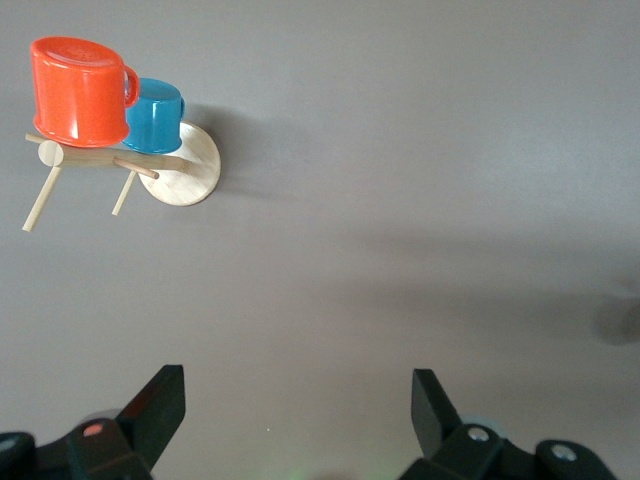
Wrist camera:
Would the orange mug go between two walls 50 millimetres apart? Nope.
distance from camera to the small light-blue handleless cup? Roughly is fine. Approx. 453 millimetres.
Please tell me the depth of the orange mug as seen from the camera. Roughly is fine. Approx. 315 millimetres.
